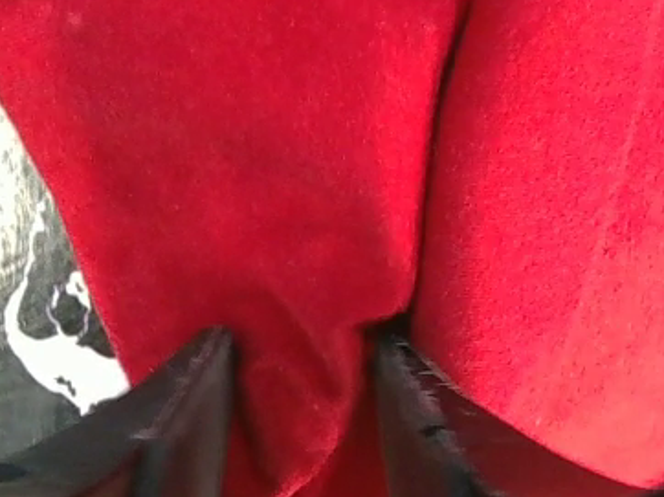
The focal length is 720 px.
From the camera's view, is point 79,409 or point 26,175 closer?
point 26,175

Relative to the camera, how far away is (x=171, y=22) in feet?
0.380

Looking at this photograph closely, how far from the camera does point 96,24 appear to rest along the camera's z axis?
4.50 inches

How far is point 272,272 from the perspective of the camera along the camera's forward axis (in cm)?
13.3

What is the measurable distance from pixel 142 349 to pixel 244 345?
0.021 m

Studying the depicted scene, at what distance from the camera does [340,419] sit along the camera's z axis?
0.137m

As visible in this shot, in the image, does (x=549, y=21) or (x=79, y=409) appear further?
(x=79, y=409)

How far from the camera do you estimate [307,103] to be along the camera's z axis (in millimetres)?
121

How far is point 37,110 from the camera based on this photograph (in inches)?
4.70

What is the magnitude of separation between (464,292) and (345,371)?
0.088 feet

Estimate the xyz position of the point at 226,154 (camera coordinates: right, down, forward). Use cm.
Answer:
(-1.9, -1.6, 12.5)

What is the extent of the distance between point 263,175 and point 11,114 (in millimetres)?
44

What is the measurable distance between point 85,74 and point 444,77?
6.2 centimetres

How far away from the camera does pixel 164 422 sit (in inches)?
3.67

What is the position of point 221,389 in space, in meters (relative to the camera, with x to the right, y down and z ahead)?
(-0.020, 0.025, 0.127)

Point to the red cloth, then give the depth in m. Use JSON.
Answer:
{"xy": [272, 90], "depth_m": 0.121}

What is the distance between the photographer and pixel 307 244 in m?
0.131
